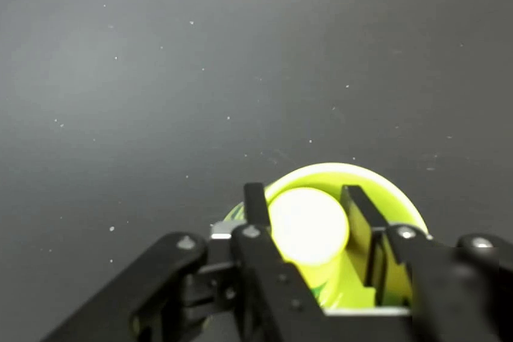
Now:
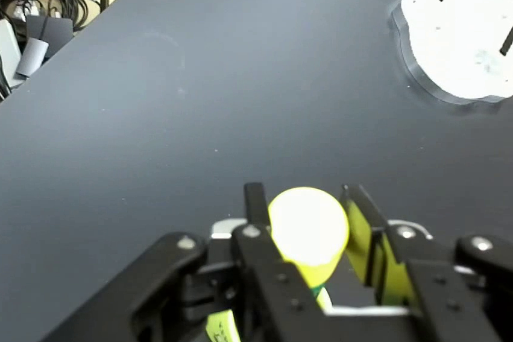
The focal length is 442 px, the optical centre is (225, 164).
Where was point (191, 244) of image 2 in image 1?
on the gripper
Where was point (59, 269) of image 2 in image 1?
out of view
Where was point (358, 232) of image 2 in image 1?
on the gripper
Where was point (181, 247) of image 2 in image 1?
on the gripper
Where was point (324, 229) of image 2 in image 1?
moved
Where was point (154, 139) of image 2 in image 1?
[90, 20]
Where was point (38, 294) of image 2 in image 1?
out of view
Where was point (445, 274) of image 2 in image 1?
on the gripper
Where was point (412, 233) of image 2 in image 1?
on the gripper
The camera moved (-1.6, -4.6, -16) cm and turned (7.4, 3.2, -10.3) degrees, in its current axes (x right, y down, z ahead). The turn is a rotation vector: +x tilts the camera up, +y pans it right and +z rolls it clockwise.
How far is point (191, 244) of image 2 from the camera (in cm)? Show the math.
In image 1: it moves with the camera, so can't triangulate
Depth by eye: about 11.9 cm
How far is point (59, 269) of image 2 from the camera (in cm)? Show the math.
In image 1: out of view, so can't triangulate
Depth by eye: about 39.6 cm
